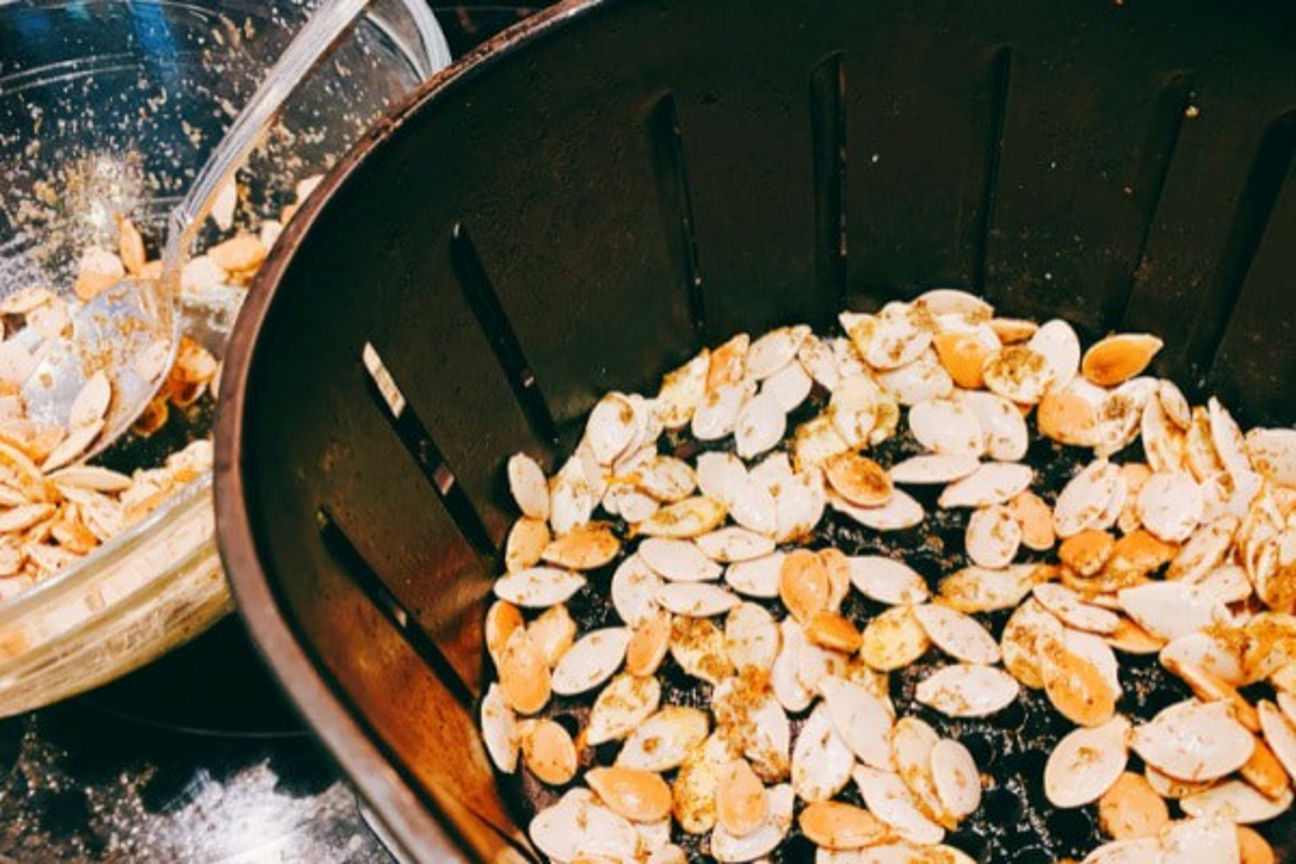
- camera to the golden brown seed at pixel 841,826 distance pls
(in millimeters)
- Roughly 260 millimeters.
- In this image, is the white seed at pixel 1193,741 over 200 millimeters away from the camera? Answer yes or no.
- Yes
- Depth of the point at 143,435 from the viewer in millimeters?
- About 329 millimeters from the camera.
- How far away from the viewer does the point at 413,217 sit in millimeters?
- It's 265 millimeters away.
